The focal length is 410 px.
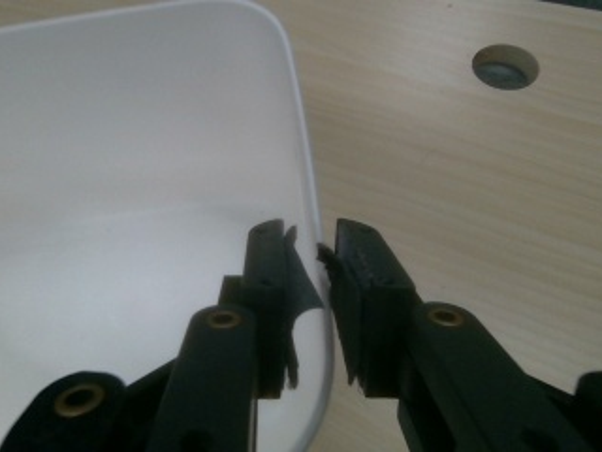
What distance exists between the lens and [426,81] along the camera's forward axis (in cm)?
33.2

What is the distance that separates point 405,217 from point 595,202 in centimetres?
12.2

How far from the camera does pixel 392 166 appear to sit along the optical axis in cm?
30.0

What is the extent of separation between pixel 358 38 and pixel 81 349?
1.059 feet

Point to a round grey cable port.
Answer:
(505,66)

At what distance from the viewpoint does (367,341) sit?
79mm

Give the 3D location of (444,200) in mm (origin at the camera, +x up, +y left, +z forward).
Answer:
(17, -98, 286)

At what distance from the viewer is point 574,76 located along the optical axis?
32.4 centimetres

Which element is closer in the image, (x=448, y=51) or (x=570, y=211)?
(x=570, y=211)

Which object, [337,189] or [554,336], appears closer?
[554,336]

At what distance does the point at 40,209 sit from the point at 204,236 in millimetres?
118

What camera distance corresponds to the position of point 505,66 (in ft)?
1.153

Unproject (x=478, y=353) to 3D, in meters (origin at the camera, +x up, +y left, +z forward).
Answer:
(-0.019, -0.027, 0.064)

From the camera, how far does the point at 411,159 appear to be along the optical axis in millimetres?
302

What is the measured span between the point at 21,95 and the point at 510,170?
313 millimetres

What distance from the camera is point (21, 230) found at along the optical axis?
274 mm

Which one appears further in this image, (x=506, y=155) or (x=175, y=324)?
(x=506, y=155)

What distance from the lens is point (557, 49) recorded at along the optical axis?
336mm
